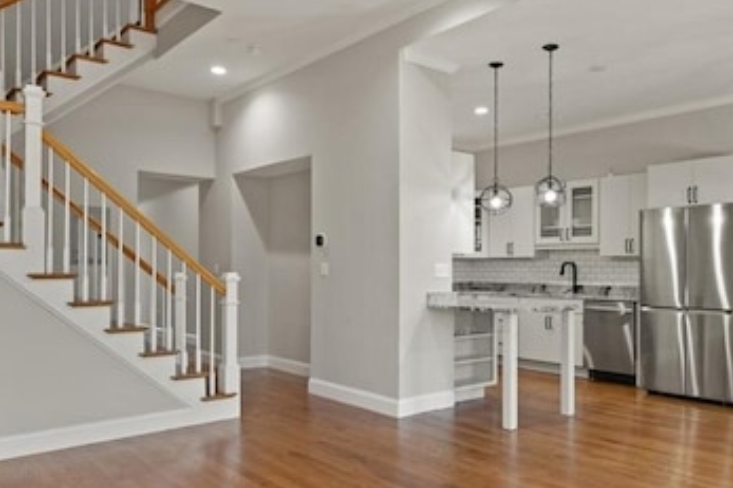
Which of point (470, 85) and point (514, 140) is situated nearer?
point (470, 85)

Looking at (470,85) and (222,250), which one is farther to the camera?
(222,250)

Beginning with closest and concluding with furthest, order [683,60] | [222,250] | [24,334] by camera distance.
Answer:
[24,334]
[683,60]
[222,250]

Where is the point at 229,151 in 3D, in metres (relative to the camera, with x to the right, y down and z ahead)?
(-1.54, -1.05, 7.59)

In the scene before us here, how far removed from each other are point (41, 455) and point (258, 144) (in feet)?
12.4

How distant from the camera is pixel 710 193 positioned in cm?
583

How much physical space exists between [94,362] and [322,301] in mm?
2086

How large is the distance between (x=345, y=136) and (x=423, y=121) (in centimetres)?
80

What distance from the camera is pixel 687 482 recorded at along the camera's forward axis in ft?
11.6

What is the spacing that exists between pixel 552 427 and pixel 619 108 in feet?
12.0

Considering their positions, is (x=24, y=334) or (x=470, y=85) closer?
(x=24, y=334)

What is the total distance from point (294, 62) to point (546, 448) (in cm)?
425

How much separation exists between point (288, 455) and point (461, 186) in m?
3.72

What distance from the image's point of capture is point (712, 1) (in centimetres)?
404

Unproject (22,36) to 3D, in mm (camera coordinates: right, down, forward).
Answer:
(-3328, -2011, 6655)

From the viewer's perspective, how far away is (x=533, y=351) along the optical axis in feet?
24.6

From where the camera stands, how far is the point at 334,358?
5.90m

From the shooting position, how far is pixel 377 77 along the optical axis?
5.48 meters

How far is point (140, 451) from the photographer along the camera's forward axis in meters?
4.33

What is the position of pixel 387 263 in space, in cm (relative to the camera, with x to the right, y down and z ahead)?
(18, 16, 532)

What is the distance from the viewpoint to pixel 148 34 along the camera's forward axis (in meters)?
6.43

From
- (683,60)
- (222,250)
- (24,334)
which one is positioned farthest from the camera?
(222,250)

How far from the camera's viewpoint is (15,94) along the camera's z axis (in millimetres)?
6383
